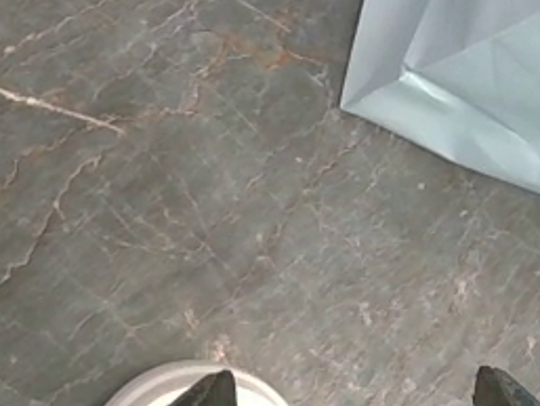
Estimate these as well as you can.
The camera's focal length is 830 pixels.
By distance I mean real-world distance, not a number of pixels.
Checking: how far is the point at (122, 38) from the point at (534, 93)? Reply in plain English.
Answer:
It comes to 6.4 inches.
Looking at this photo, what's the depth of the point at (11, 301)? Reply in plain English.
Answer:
12.3 inches, roughly.
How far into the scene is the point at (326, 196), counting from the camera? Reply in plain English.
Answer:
Roughly 14.5 inches.
